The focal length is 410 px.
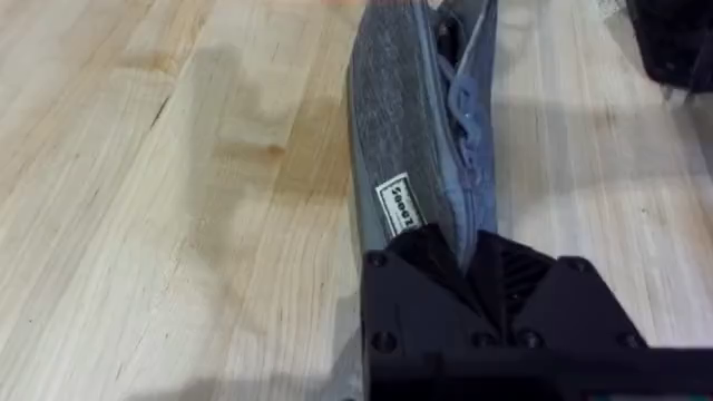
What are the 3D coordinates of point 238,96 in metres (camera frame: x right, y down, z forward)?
(-0.083, -0.078, 0.295)

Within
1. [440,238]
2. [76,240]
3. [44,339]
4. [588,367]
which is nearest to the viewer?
[588,367]

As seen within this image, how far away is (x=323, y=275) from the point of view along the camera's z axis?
239 mm

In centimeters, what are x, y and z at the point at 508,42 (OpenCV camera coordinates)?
(13.7, -14.3, 35.9)

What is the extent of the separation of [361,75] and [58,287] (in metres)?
0.21

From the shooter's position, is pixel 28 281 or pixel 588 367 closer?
pixel 588 367

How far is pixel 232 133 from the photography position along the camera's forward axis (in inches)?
10.97

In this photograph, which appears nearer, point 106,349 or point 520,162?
point 106,349

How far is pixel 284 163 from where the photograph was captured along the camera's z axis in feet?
0.89

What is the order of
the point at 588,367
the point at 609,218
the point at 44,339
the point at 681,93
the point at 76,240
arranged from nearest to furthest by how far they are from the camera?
1. the point at 588,367
2. the point at 44,339
3. the point at 76,240
4. the point at 609,218
5. the point at 681,93

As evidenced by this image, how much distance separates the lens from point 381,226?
9.06 inches

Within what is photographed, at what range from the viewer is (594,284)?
0.15m

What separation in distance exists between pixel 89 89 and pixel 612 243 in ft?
1.22

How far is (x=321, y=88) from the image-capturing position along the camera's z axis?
0.31 metres

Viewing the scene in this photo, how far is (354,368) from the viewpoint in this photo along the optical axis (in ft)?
0.71

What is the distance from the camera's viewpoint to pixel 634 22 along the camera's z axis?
1.286 feet

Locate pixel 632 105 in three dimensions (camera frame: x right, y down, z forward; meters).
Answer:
(0.234, -0.083, 0.340)

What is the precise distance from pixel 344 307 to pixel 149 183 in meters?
0.14

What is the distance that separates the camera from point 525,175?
0.29m

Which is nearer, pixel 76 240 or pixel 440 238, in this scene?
pixel 440 238

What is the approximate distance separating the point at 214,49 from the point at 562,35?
307 millimetres

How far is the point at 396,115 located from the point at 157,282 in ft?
0.53

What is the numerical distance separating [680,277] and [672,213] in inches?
2.00
